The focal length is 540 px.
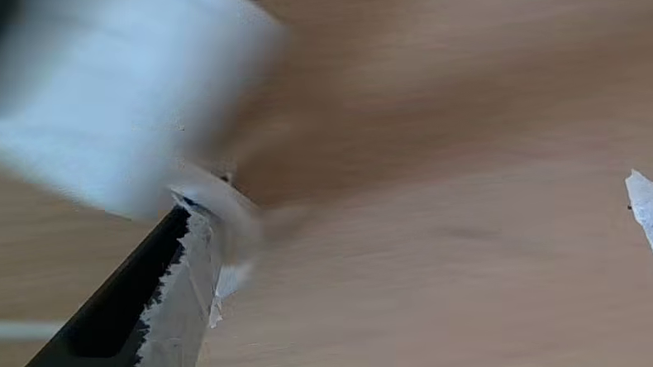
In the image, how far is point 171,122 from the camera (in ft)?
0.454

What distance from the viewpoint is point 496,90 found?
0.459ft

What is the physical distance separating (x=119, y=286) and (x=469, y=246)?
0.100 meters

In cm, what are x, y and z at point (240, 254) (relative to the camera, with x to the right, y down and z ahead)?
(-2.3, 2.0, 15.3)

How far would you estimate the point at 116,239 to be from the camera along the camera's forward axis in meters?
0.150

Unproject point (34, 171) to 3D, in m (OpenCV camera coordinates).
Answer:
(-0.071, -0.003, 0.142)

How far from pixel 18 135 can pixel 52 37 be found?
0.026m

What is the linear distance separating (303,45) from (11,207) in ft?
0.278

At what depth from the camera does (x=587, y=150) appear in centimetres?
14.6

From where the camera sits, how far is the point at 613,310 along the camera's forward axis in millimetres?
162

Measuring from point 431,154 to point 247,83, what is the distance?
1.99 inches

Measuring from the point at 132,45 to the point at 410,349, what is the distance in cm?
11.4

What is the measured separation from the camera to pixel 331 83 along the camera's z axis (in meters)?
0.138

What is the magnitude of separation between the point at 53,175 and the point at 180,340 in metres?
0.074

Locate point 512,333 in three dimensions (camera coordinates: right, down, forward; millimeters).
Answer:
(60, 48, 164)

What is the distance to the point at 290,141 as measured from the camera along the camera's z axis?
0.143m

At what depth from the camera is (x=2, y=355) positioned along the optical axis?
161 millimetres

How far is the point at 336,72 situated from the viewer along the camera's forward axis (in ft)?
0.450
